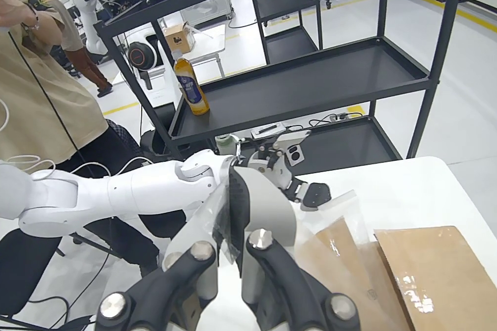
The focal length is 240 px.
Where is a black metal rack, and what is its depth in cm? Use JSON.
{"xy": [371, 70], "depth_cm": 71.6}
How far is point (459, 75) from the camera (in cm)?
159.6
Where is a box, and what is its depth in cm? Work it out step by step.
Position in the image: (178, 35)
Edge pixels: (175, 25), (184, 52)
Span in the image = sqrt((184 - 175)^2 + (52 - 25)^2) = 28 px
Real span: about 20.5 cm
Depth = focal length * real span / span in the image = 240 * 20.5 / 28 = 175.7 cm
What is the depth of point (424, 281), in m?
0.259
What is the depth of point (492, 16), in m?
1.971
